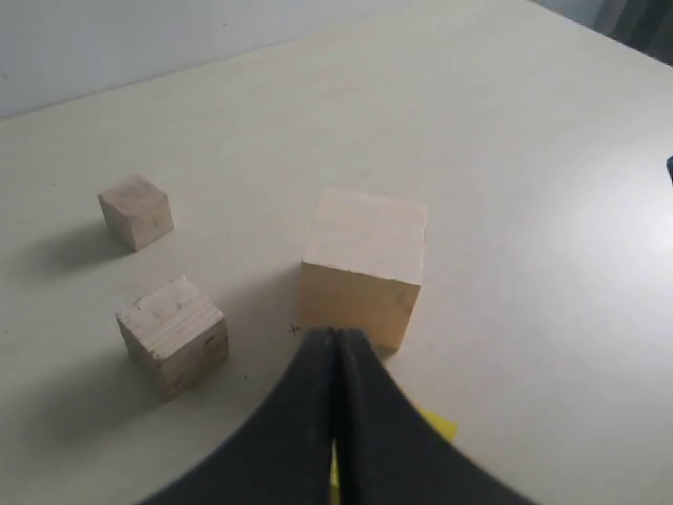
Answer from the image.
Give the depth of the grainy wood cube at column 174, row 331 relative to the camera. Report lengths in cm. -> 33.0
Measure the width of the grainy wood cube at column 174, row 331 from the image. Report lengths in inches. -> 2.5
